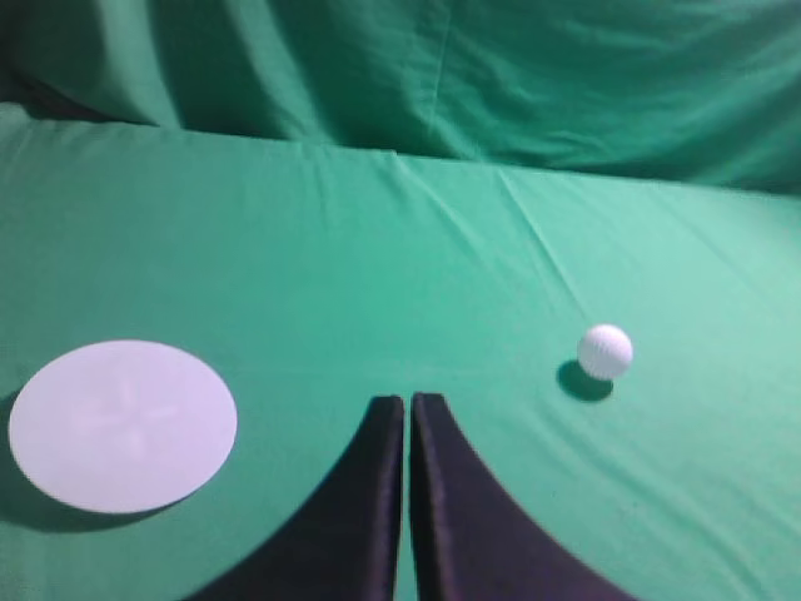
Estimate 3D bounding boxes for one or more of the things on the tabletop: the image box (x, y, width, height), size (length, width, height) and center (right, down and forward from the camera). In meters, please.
1. white round plate: [9, 341, 228, 172]; [0.112, 0.109, 0.016]; [-0.153, 0.068, 0.356] m

